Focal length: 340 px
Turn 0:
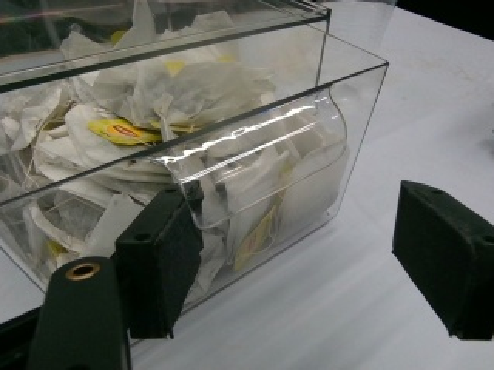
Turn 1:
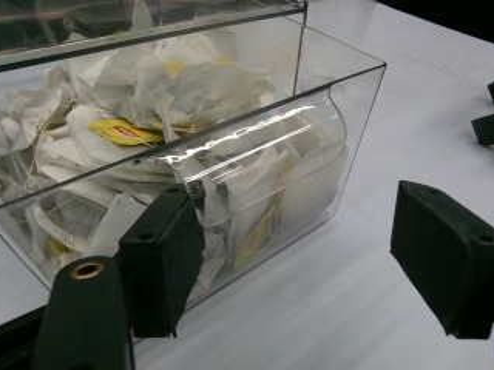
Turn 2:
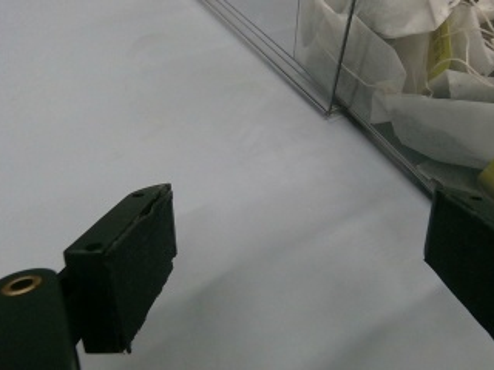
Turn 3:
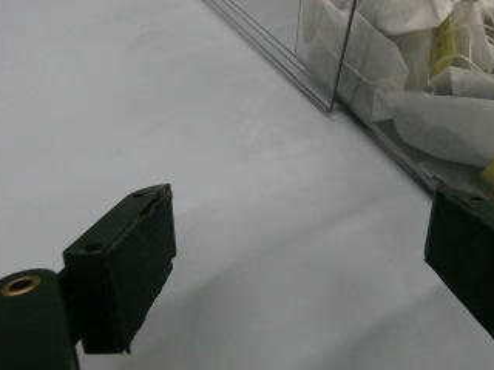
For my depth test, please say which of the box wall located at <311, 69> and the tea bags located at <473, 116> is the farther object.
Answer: It's the box wall.
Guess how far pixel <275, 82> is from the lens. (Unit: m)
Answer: It's roughly 0.183 m from the lens.
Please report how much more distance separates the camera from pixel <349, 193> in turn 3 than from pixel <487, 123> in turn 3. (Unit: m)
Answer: 0.039 m more distance.
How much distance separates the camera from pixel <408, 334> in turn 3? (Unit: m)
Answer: Around 0.104 m.
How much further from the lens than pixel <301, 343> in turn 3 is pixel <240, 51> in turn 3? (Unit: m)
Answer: 0.097 m behind.
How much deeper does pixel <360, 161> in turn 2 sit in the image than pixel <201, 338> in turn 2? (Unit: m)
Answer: Looks like 0.043 m.
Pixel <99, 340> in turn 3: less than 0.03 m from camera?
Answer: no
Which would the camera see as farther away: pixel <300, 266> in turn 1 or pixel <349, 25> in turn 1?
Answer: The more distant is pixel <349, 25> in turn 1.
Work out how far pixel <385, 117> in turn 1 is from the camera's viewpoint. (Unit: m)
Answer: Depth: 0.300 m.
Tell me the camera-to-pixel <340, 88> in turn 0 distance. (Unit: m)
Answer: The depth is 0.121 m.
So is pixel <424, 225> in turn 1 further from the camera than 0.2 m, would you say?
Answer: no
